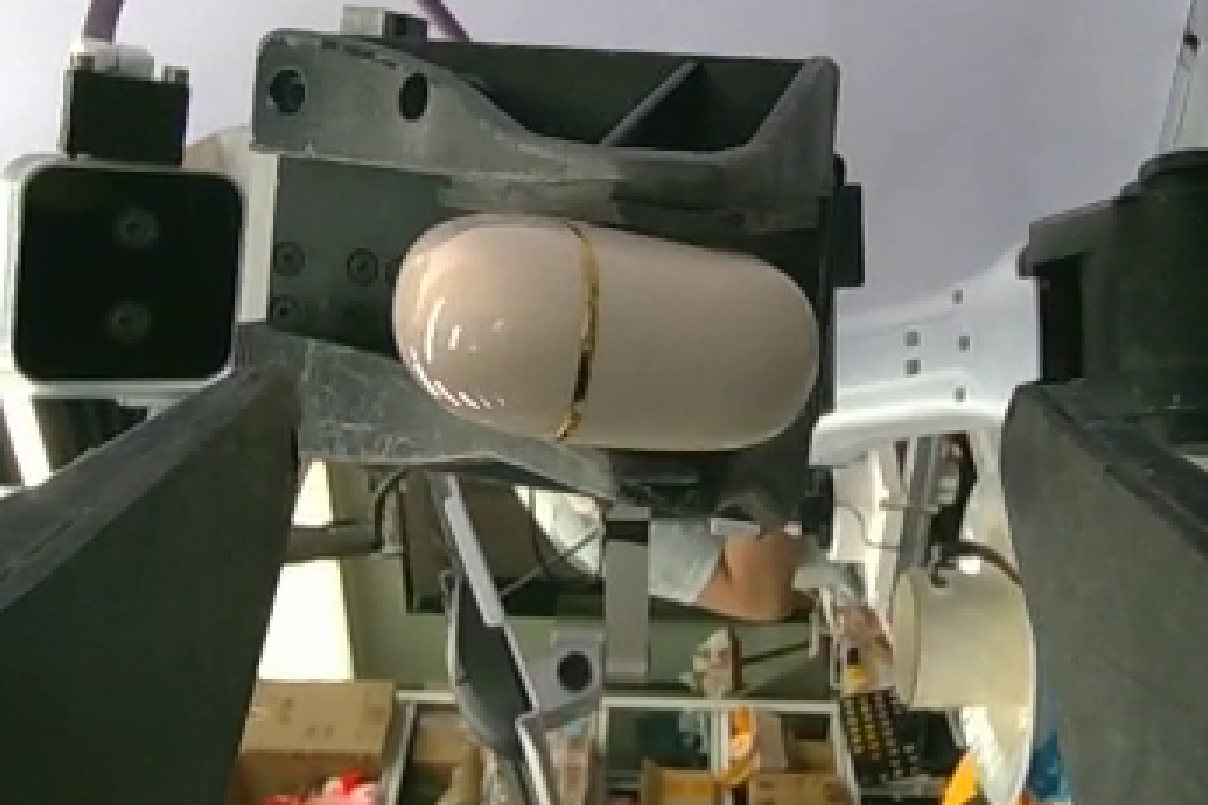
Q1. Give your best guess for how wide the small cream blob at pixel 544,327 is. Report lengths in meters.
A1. 0.021 m

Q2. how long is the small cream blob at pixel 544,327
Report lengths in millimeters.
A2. 45 mm

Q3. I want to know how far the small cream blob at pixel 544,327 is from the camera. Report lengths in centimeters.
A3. 13.5 cm

